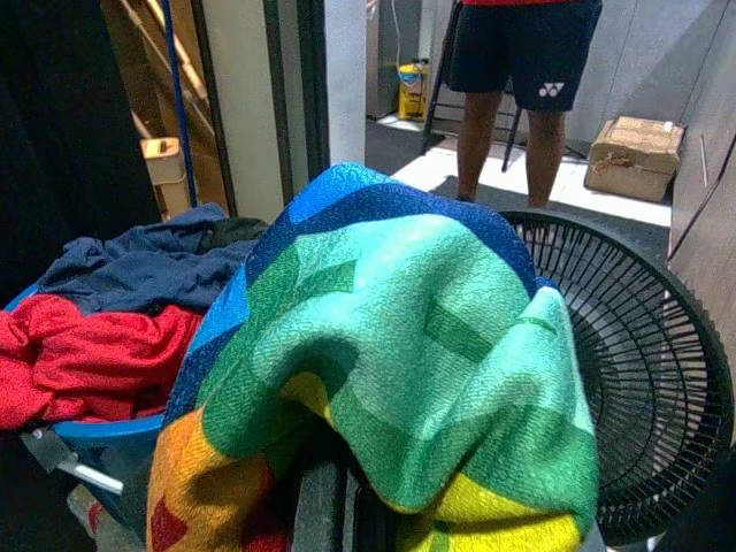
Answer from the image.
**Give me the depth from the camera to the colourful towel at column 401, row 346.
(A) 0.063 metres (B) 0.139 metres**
A

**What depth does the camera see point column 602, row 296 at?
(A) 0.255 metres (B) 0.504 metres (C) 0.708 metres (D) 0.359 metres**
D

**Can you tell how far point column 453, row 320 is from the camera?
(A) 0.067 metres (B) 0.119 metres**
A

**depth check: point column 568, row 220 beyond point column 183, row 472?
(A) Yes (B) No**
A

